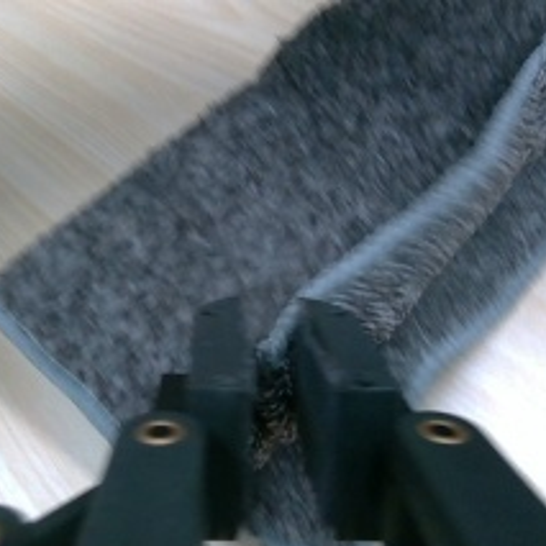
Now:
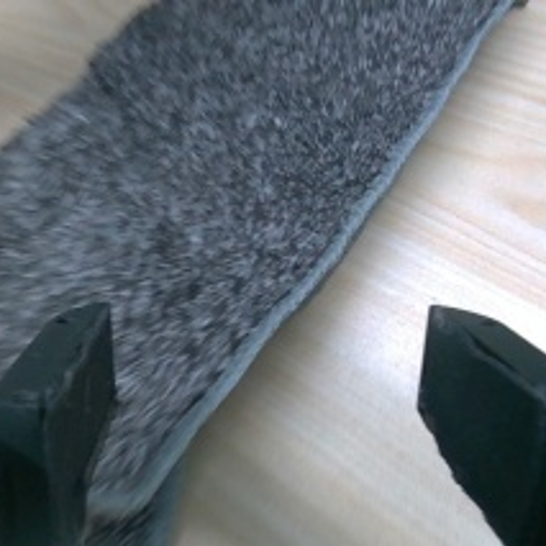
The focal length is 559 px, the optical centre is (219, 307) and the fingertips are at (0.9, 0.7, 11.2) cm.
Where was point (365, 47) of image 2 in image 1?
out of view
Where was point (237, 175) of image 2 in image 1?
[428, 181]
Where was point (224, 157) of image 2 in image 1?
[413, 162]
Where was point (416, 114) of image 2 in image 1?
out of view
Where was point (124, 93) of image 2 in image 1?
[308, 90]
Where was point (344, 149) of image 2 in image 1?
[535, 166]
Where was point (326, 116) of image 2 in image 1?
[510, 133]
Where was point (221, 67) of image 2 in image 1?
[403, 73]
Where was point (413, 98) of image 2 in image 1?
out of view
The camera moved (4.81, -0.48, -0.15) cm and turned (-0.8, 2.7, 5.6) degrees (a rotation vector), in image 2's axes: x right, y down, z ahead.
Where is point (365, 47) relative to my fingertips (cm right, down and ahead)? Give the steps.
Match in image 1: out of view, so can't triangulate
Estimated depth ≈ 21.1 cm
Right of the camera = (x - centre x) · depth / focal length = (365 - 219) · 21.1 / 559 = 5.5 cm
Down from the camera = (y - centre y) · depth / focal length = (47 - 307) · 21.1 / 559 = -9.8 cm
From the fingertips = (right, down, depth) - fingertips = (5.5, -9.8, 21.1) - (0.9, 0.7, 11.2) = (4.6, -10.5, 9.9) cm
Between the fingers? no
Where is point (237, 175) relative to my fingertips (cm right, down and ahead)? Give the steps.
Match in image 1: (428, 181)
Lens distortion: small
Without the rotation = (428, 181) rotated by (0.8, -2.7, -5.6) degrees = (386, 157)
Disparity in x = 386 - 237 = 149 px
Pixels from centre = 386 - 219 = 167 px
Depth = (focal length · move right - pixels from centre · move ahead) / disparity = (559 · 4.81 - 167 · (-0.15)) / 149 = (2688.79 - (-25.05)) / 149 = 2713.84 / 149 = 18.2 cm
Right of the camera = (x - centre x) · depth / focal length = (237 - 219) · 18.2 / 559 = 0.6 cm
Down from the camera = (y - centre y) · depth / focal length = (175 - 307) · 18.2 / 559 = -4.3 cm
From the fingertips = (right, down, depth) - fingertips = (0.6, -4.3, 18.2) - (0.9, 0.7, 11.2) = (-0.3, -5.0, 7.0) cm
Between the fingers? no
